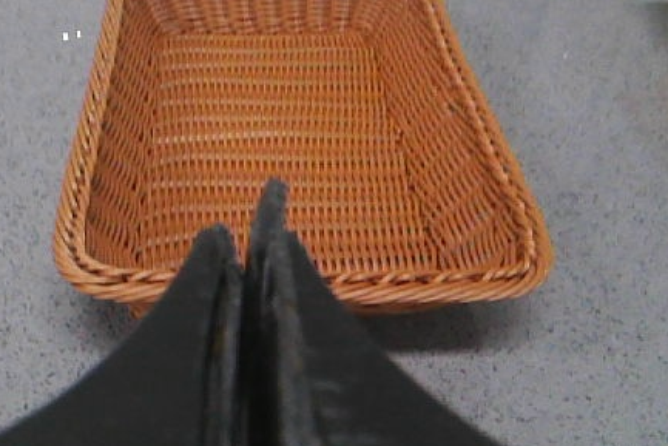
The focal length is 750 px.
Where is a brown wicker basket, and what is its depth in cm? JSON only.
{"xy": [312, 70], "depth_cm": 58.0}
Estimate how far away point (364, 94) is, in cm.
55.5
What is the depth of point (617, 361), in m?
0.40
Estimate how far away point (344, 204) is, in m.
0.46
